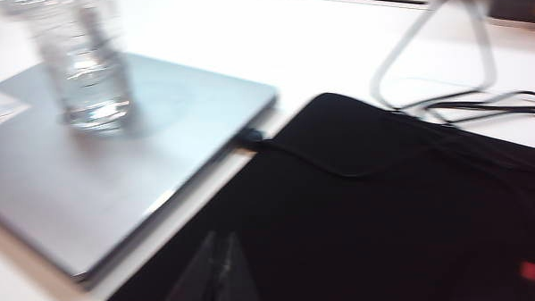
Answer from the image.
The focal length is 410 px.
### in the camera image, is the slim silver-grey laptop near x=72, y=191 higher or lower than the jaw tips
higher

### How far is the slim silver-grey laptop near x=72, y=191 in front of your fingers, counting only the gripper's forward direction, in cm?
15.4cm

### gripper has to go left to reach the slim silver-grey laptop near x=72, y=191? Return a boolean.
true

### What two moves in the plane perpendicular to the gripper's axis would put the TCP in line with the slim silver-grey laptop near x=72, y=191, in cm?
left: 13.4cm / down: 13.9cm

